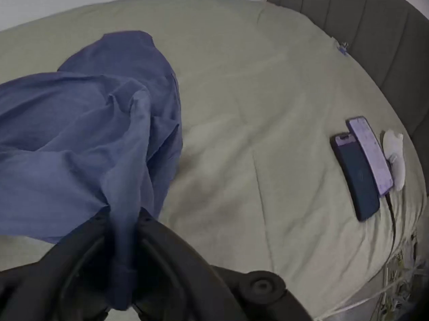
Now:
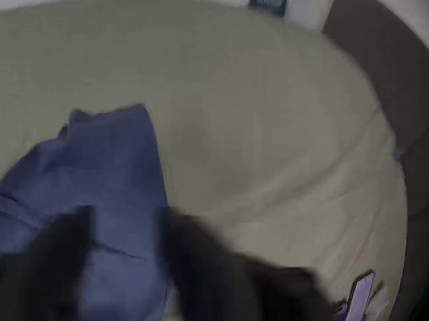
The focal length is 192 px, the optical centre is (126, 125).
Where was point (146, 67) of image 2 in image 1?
[132, 27]
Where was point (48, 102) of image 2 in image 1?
[70, 51]
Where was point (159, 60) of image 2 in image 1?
[139, 24]
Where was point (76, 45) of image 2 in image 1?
[79, 28]
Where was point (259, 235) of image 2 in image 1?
[231, 75]
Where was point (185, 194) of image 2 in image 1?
[173, 63]
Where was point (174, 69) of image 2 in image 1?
[150, 25]
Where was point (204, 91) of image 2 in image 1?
[172, 30]
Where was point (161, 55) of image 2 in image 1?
[140, 22]
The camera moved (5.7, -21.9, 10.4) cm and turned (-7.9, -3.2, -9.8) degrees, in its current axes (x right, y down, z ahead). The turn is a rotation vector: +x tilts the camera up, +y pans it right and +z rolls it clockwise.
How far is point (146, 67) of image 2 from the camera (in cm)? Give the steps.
In image 1: (132, 27)
Lens distortion: too large to triangulate
Depth ≈ 34.2 cm
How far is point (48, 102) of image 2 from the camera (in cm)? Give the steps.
In image 1: (70, 51)
Lens distortion: too large to triangulate
Depth ≈ 31.1 cm
